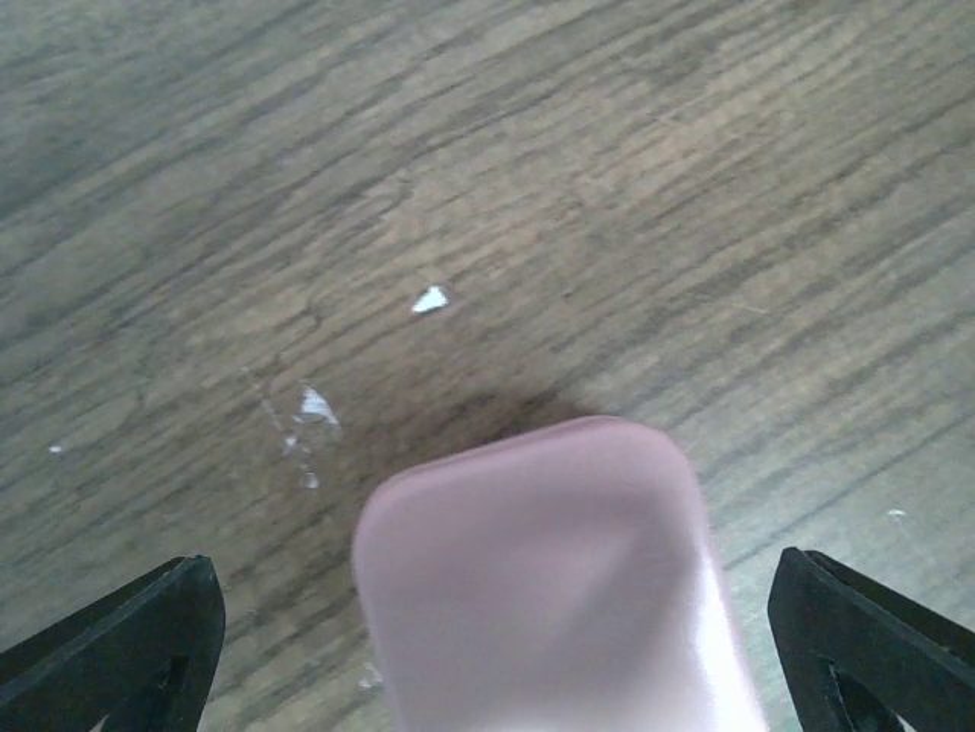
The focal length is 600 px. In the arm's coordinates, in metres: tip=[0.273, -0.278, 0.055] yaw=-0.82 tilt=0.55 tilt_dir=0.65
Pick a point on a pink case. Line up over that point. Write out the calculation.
Pink case: at (540, 572)
Going straight down, the gripper lands at: (492, 568)
Offset right in the picture ≈ 0.009 m
Offset up in the picture ≈ -0.001 m
Picture right, in the arm's axes = (cos(yaw), sin(yaw)) = (cos(-0.82), sin(-0.82)) = (0.682, -0.731)
Picture up, in the arm's axes = (-sin(yaw), cos(yaw)) = (0.731, 0.682)
Move = offset right · picture right + offset up · picture up = 0.009 · (0.682, -0.731) + (-0.001) · (0.731, 0.682) = (0.005, -0.007) m
Target = tip + move = (0.273, -0.278) + (0.005, -0.007) = (0.278, -0.285) m
Distance to move = √(0.005² + (-0.007)²) = 0.009 m
Lined up before the move (within 0.02 m)? 0.009 < 0.02, so yes
